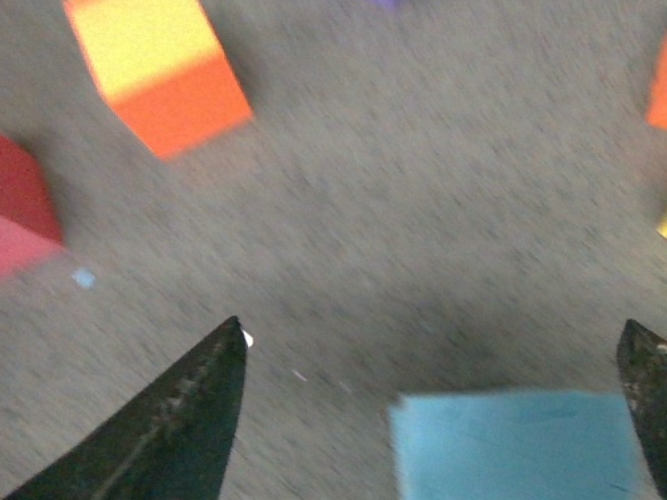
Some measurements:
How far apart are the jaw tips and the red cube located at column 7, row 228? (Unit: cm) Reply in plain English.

The red cube located at column 7, row 228 sits 22.9 cm from the gripper's fingertips.

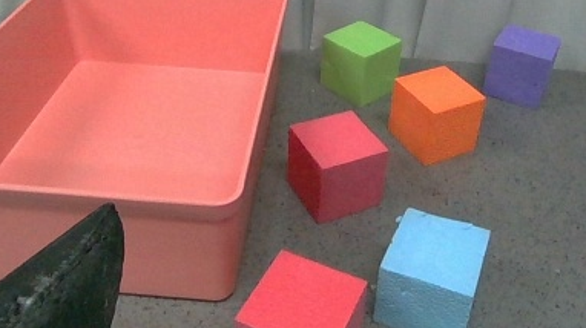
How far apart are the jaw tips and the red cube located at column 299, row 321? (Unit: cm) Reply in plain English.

The red cube located at column 299, row 321 sits 26.2 cm from the gripper's fingertips.

